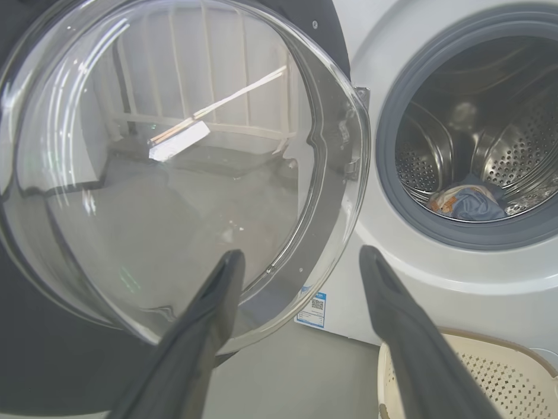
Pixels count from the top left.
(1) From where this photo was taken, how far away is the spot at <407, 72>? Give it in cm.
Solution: 35.5 cm
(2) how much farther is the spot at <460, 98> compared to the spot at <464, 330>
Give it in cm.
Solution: 10.5 cm
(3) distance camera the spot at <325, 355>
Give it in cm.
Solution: 60.1 cm
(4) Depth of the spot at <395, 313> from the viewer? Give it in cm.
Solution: 7.0 cm
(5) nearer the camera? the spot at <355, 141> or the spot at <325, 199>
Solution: the spot at <355, 141>
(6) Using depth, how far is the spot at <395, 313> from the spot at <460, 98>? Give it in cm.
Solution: 68.4 cm
